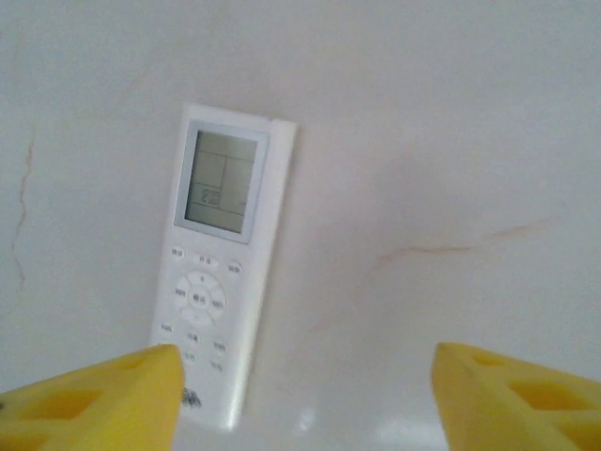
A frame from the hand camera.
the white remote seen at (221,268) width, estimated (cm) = 5.2
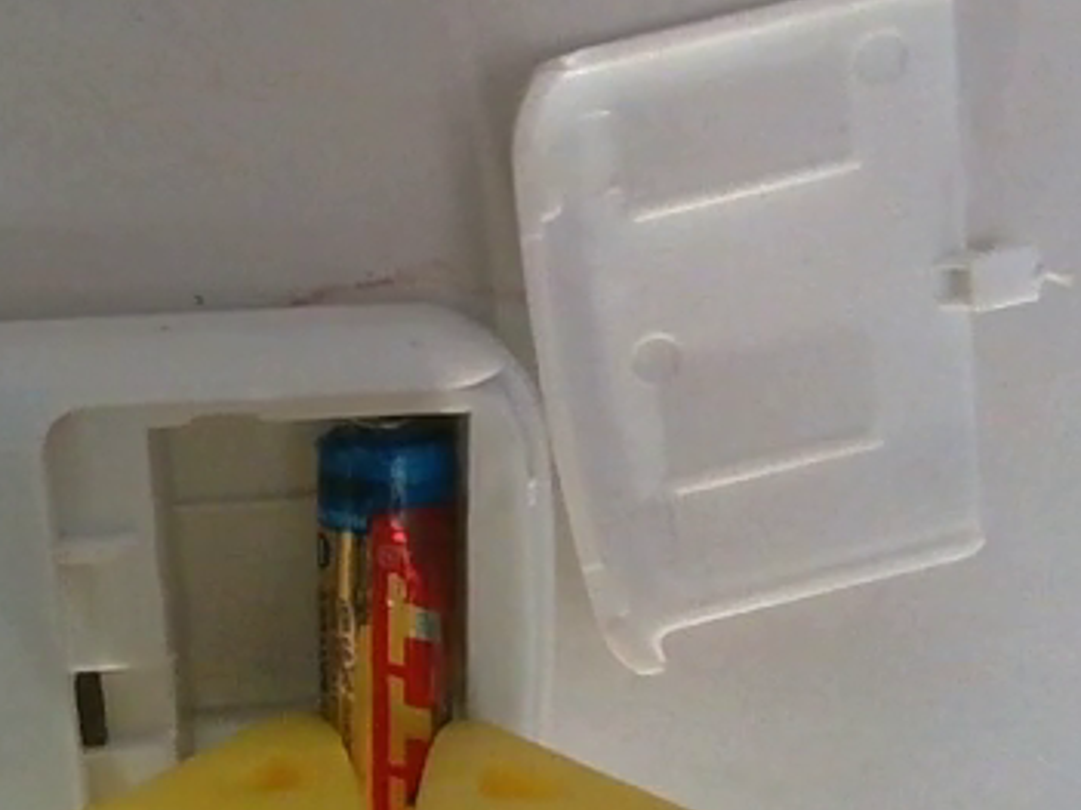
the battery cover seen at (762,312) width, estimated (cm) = 3.9
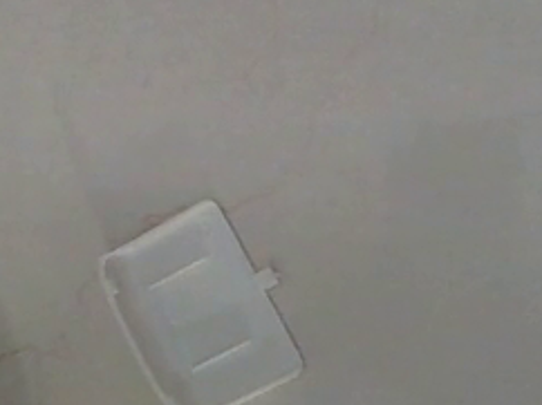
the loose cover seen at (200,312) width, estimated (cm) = 4.2
